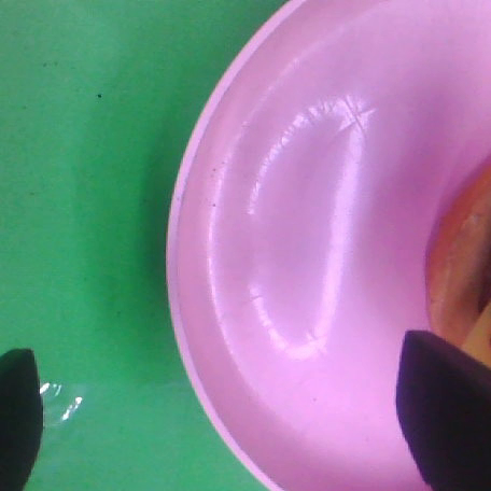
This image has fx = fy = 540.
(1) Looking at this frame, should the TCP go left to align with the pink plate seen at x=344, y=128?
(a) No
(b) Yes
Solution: (a) No
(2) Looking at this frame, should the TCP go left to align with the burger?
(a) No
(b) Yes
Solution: (a) No
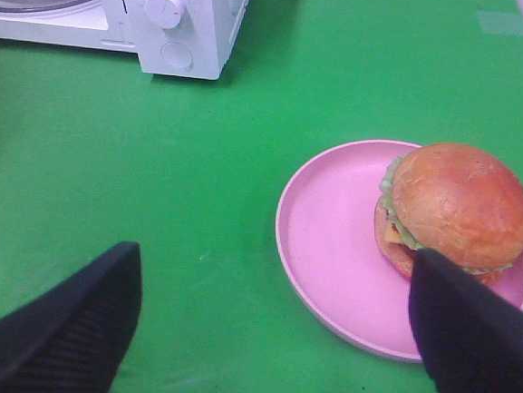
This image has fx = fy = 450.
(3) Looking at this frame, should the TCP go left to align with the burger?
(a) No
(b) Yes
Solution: (a) No
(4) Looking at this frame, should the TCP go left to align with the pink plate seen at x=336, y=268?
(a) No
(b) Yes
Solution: (a) No
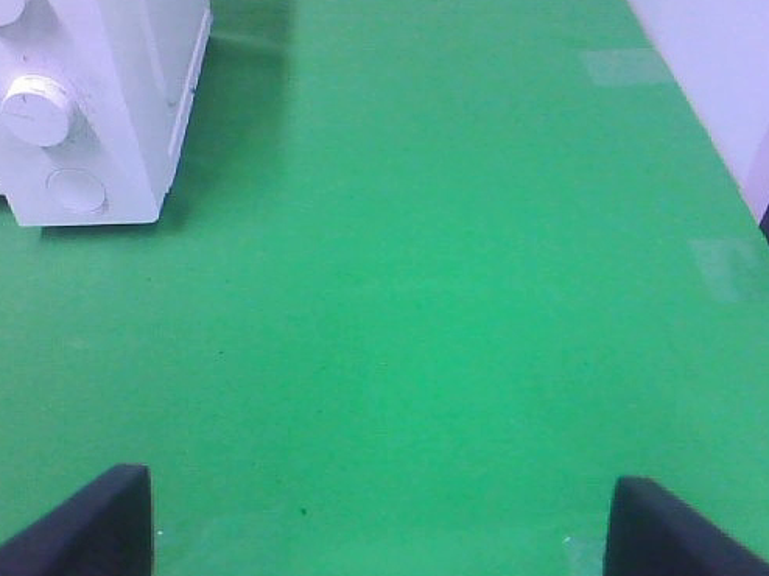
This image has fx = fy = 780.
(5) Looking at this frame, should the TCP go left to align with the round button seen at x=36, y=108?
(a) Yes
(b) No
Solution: (a) Yes
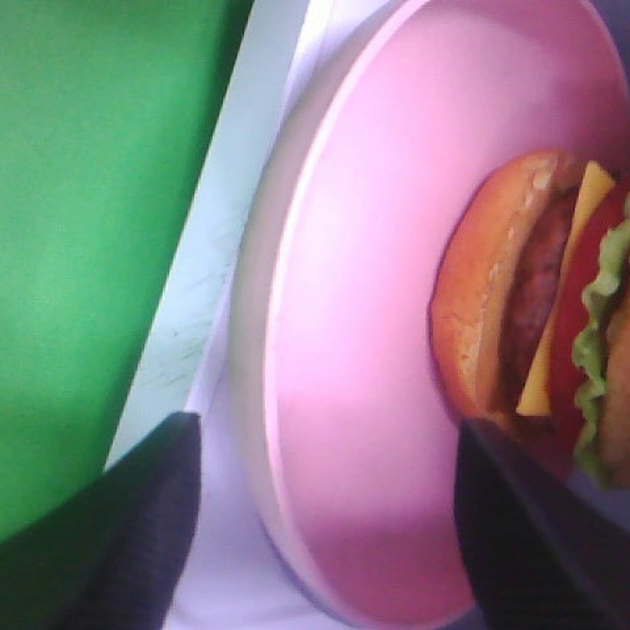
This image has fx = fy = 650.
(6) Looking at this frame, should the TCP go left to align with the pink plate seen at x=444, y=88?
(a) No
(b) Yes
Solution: (a) No
